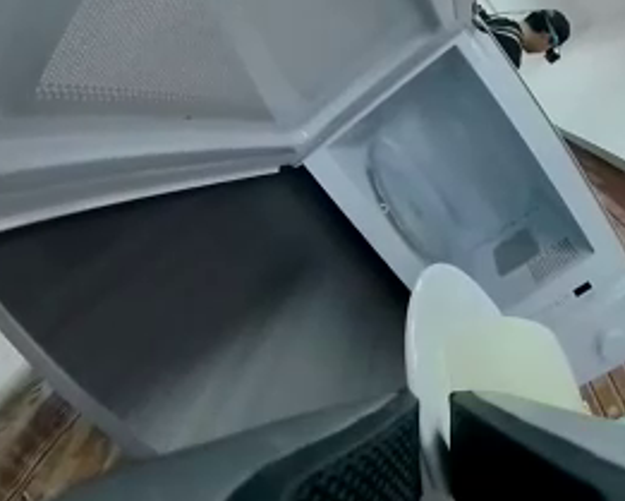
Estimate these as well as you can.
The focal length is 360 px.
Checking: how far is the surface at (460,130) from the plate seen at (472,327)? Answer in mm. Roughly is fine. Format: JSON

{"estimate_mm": 514}

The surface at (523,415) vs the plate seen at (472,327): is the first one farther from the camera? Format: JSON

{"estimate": false}

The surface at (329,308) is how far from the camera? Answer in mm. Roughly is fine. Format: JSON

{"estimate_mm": 328}

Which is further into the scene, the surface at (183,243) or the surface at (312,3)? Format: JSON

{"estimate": "surface at (183,243)"}

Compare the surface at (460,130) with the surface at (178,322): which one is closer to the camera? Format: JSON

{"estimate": "surface at (178,322)"}

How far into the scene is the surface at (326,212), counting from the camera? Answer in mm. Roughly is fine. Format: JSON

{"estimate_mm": 409}

